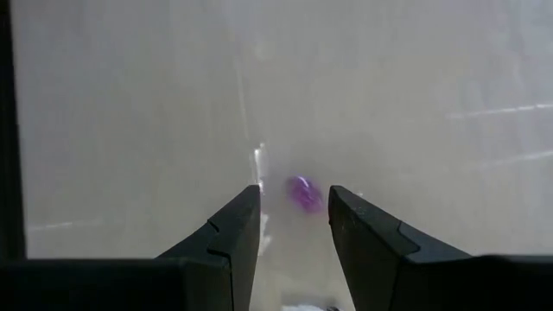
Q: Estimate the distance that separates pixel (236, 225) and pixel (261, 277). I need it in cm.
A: 9.5 cm
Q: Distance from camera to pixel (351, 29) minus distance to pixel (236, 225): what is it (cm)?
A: 9.2 cm
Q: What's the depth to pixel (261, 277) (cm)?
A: 15.4 cm
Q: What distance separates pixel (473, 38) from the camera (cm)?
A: 16.2 cm
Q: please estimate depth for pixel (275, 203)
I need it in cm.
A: 15.8 cm
